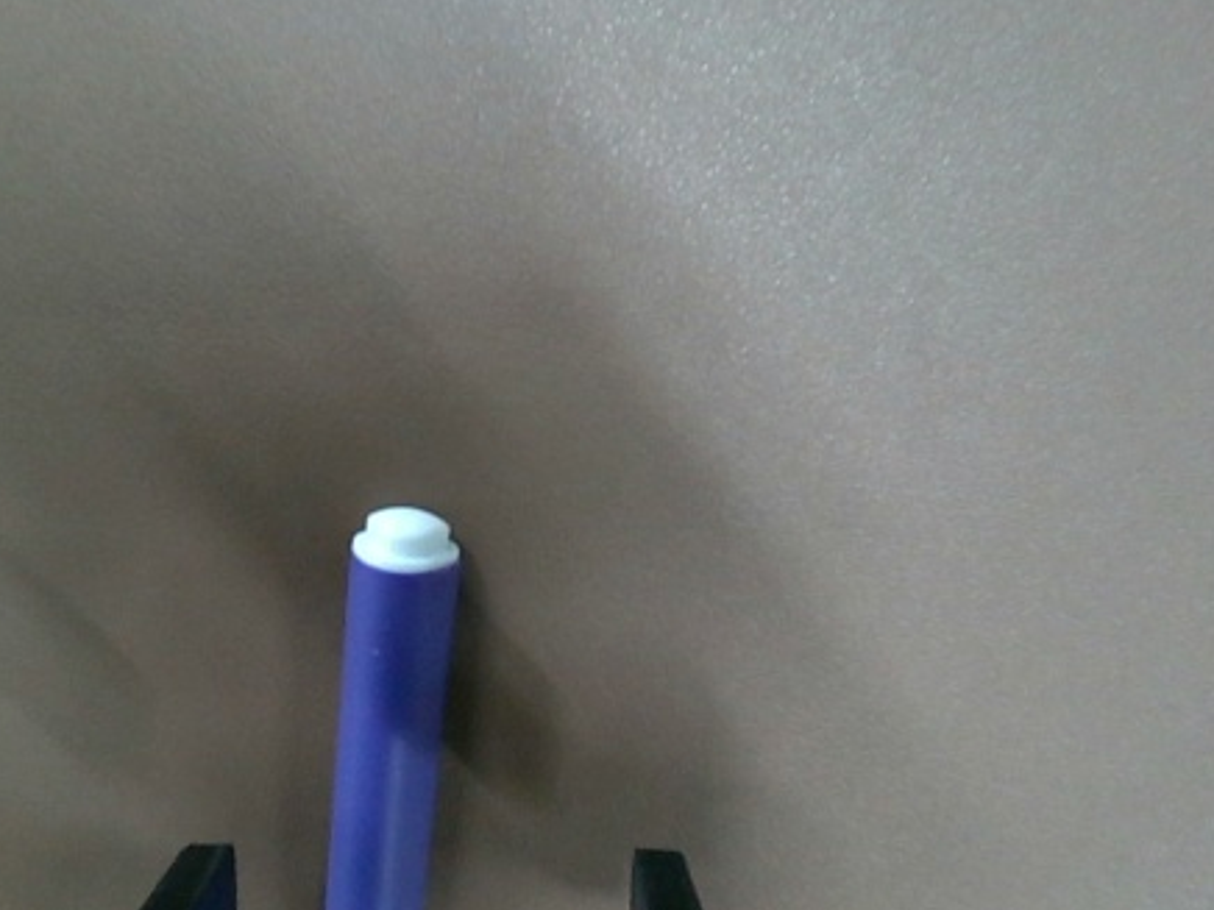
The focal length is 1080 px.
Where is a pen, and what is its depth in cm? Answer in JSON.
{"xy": [407, 555], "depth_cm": 15.0}
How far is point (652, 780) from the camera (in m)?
0.165
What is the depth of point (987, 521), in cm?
15.2
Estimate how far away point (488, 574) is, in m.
0.158
